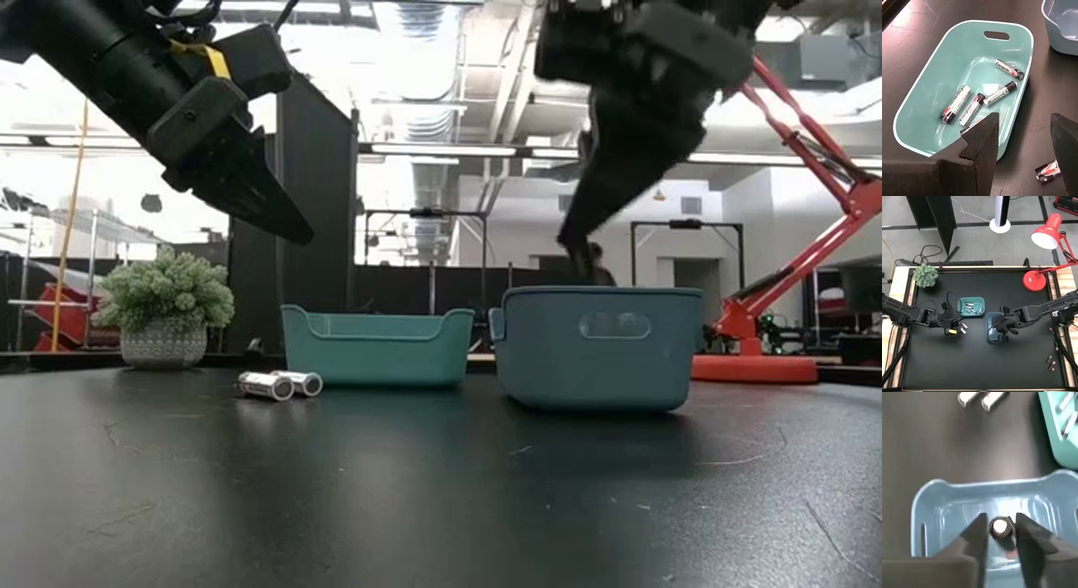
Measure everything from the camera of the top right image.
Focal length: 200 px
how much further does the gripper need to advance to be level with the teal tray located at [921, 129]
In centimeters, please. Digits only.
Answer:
7.8
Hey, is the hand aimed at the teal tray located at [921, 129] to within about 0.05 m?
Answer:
no
